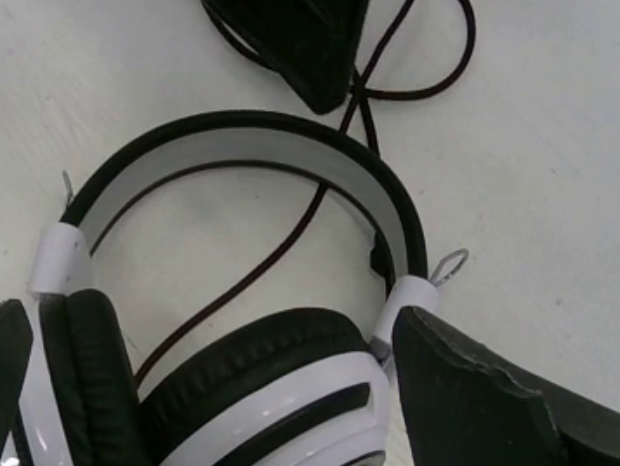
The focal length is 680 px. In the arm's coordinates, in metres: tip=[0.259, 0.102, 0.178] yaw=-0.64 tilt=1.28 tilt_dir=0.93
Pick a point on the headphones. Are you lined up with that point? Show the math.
Headphones: pixel (266, 426)
Spot straight below the gripper: (214, 380)
Gap right in the image ≈ 0.016 m
Gap up in the image ≈ -0.013 m
Image right, in the arm's axes = (cos(yaw), sin(yaw)) = (cos(-0.64), sin(-0.64)) = (0.802, -0.597)
Image up, in the arm's axes = (-sin(yaw), cos(yaw)) = (0.597, 0.802)
Move = gap right · image right + gap up · image up = 0.016 · (0.802, -0.597) + (-0.013) · (0.597, 0.802) = (0.005, -0.020) m
Goal = tip + move = (0.259, 0.102) + (0.005, -0.020) = (0.264, 0.082) m
Length of the move = √(0.005² + (-0.020)²) = 0.021 m
Lined up (within 0.02 m)? 0.021 ≥ 0.02, so no
